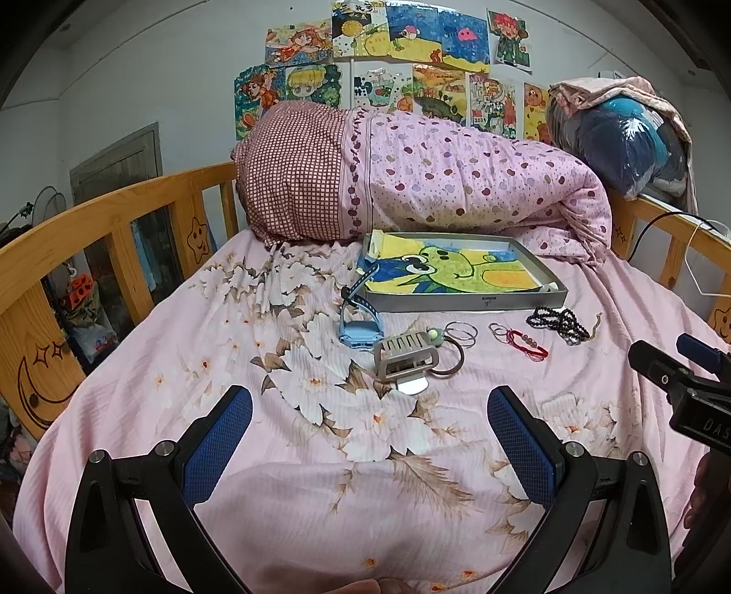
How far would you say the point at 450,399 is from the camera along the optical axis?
0.257 meters

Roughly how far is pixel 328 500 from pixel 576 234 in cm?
75.5

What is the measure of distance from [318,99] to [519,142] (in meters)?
0.869

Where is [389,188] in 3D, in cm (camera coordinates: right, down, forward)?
(4.5, -24.0, 52.5)

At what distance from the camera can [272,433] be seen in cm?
22.7

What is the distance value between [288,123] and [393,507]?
76.7 cm

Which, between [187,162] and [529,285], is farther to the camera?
[187,162]

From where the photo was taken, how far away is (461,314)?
0.400m

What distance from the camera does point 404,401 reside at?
259 millimetres

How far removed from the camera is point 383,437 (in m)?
0.227

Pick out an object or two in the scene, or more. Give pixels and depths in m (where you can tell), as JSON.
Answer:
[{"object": "shallow grey box", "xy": [471, 302], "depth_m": 0.393}, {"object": "red cord bracelet", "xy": [526, 343]}, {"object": "grey clip", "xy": [405, 359], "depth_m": 0.275}, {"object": "rolled pink quilt", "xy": [411, 183], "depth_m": 0.539}, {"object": "blue watch", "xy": [359, 327], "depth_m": 0.357}]

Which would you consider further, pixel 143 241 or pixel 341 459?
pixel 143 241

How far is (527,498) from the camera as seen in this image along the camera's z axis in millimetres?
157

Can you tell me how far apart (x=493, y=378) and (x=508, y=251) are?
417 mm

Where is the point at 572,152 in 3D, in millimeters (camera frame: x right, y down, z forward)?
(675, -511, 632)

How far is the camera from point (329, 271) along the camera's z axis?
1.691 feet

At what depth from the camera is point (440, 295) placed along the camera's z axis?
38.7cm

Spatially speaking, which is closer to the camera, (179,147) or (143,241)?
(179,147)
